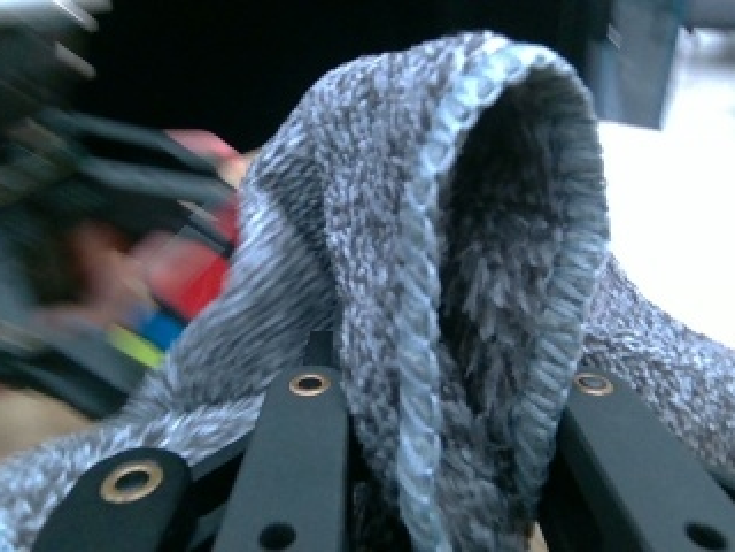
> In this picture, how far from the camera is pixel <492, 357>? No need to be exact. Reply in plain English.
Roughly 3 inches.
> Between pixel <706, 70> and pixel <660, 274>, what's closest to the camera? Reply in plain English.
Pixel <660, 274>, it seems.
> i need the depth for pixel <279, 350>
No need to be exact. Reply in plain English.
Depth: 4 inches.
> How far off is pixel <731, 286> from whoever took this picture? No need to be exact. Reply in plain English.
11 inches.
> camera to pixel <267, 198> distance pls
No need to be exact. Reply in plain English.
4 inches, roughly.
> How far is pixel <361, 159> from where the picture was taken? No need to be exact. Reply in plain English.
Pixel <361, 159> sits about 3 inches away.
